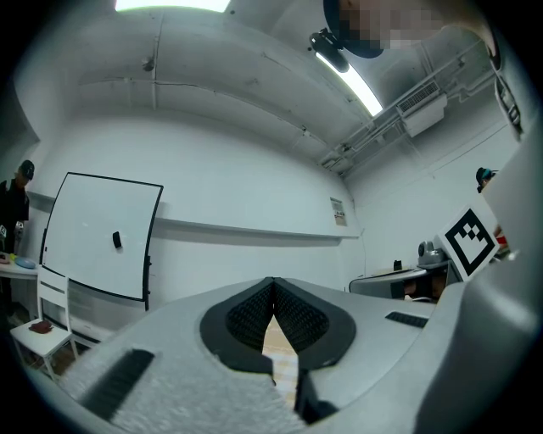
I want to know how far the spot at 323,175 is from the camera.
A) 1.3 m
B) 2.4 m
B
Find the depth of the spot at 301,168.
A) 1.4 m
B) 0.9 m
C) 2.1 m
C
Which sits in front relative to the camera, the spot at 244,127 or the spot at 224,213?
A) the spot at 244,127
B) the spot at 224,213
B
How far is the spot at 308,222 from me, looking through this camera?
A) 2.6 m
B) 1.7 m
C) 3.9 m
B
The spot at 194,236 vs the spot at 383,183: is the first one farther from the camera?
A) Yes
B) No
B
